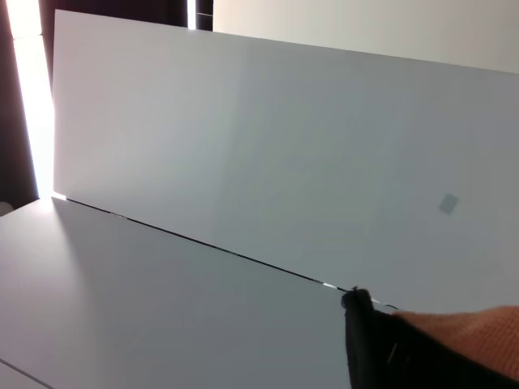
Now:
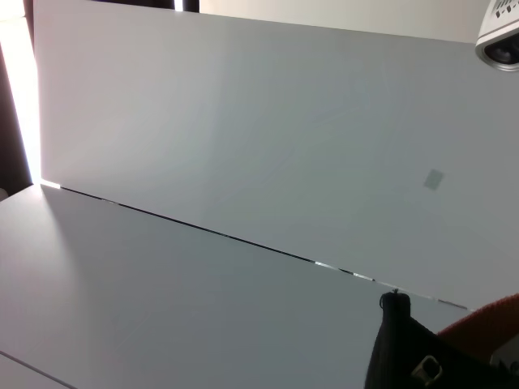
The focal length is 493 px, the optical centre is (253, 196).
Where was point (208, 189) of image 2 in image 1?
[219, 206]
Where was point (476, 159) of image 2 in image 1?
[491, 184]
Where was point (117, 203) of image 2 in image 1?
[126, 218]
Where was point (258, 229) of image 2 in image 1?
[267, 249]
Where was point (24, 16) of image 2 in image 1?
[41, 34]
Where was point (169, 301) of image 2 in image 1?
[176, 318]
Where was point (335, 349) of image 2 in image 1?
[344, 374]
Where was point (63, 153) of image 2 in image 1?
[75, 166]
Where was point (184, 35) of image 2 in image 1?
[202, 53]
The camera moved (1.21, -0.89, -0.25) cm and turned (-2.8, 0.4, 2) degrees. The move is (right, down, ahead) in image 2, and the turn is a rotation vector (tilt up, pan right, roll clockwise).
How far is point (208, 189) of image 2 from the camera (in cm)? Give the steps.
In image 1: (219, 206)
Lens distortion: small
Without the rotation = (219, 206) rotated by (2.8, -0.4, -2) degrees = (215, 183)
Parallax in x = 215 − 208 = 7 px, too small to triangulate
Estimated depth ≈ 87.6 cm
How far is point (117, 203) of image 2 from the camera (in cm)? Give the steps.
In image 1: (126, 218)
Lens distortion: small
Without the rotation = (126, 218) rotated by (2.8, -0.4, -2) degrees = (123, 198)
Parallax in x = 123 − 117 = 6 px, too small to triangulate
Estimated depth ≈ 97.9 cm
